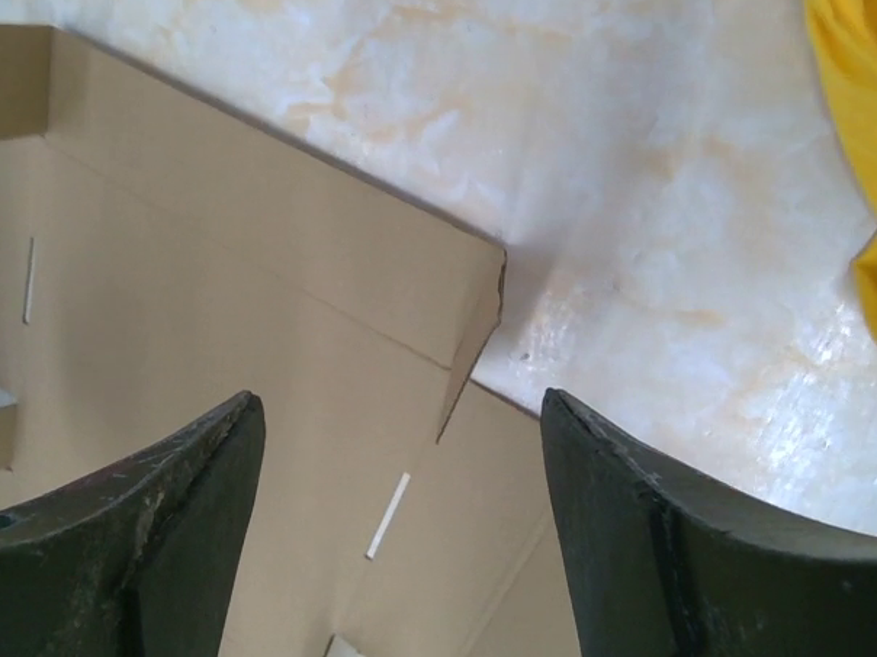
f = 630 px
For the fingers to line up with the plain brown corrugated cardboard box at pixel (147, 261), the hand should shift 14 centimeters to the left.
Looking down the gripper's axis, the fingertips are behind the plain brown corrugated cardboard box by 15 centimeters.
